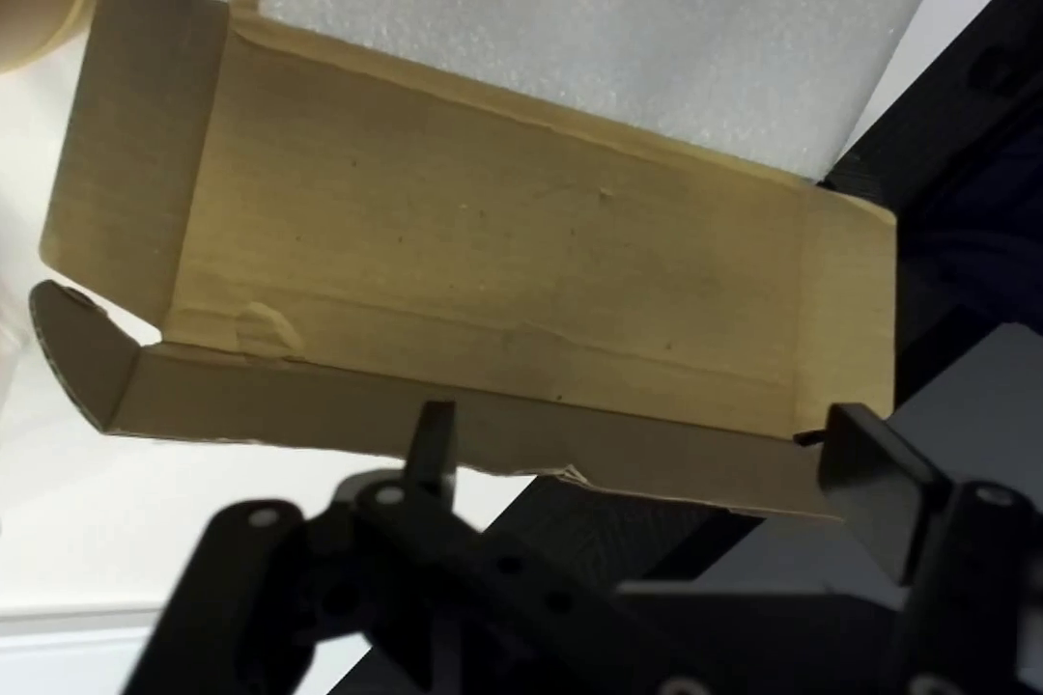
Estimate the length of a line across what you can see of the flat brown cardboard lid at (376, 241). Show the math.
Actual span ≈ 32.9 cm
Endpoints: (50, 200), (895, 307)
Apparent span = √((895 - 50)² + (307 - 200)²) = 852 px
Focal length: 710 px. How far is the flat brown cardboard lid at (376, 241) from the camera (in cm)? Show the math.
Distance = focal length × actual span / apparent span = 710 × 32.9 / 852 = 27.4 cm
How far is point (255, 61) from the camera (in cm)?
24.3
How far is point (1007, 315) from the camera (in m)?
1.192
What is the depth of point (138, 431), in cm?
20.5
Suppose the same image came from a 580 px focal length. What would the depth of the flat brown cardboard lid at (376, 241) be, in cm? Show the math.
Distance = focal length × actual span / apparent span = 580 × 32.9 / 852 = 22.4 cm
